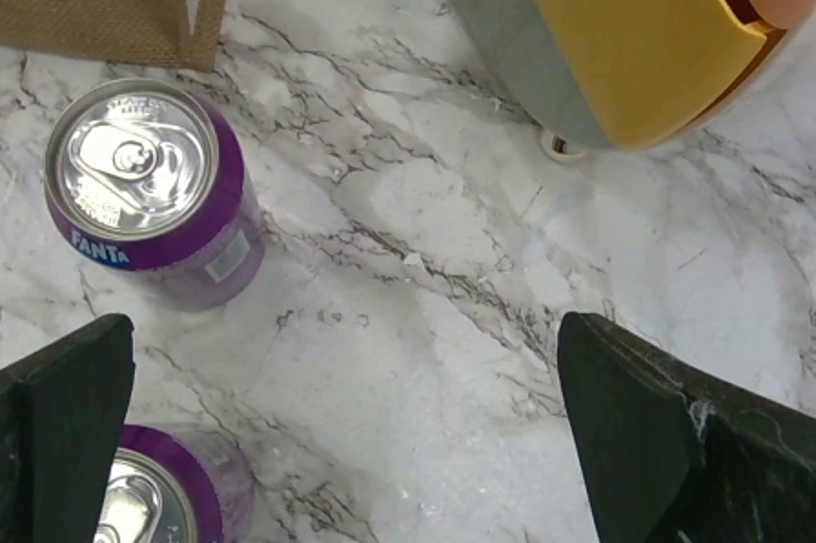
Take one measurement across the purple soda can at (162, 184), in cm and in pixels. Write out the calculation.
Actual size ≈ 6.0 cm
Edge pixels: (118, 269), (206, 102)
Apparent size = sqrt((206 - 118)^2 + (269 - 102)^2) = 189 px
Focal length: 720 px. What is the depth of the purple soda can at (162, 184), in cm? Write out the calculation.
Depth = focal length * actual size / apparent size = 720 * 6.0 / 189 = 22.9 cm
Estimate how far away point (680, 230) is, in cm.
35.1
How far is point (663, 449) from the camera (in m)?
0.098
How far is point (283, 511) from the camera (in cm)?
30.8
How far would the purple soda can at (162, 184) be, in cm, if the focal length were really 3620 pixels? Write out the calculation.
Depth = focal length * actual size / apparent size = 3620 * 6.0 / 189 = 114.9 cm
